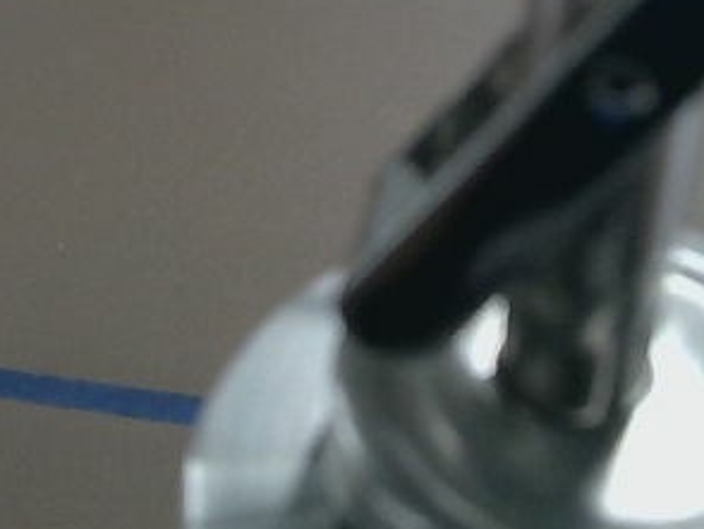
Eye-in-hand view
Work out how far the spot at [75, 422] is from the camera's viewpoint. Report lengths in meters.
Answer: 0.293 m.
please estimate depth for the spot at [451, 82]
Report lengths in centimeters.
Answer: 42.2 cm.
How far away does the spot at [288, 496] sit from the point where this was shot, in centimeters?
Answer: 12.6 cm.
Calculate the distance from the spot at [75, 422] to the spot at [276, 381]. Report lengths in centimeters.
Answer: 16.8 cm.
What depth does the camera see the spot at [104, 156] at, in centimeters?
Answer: 38.4 cm.
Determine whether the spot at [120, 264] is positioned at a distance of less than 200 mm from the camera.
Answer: No.
